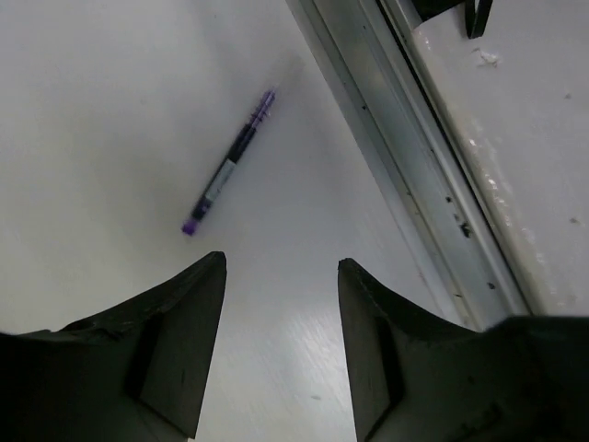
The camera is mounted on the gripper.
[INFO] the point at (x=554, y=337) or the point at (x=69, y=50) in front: the point at (x=554, y=337)
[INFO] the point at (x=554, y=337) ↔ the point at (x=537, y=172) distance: 0.267 metres
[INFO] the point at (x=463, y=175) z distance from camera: 0.263 metres
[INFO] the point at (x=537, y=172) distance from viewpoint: 0.251 metres
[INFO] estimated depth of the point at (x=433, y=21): 0.241 metres
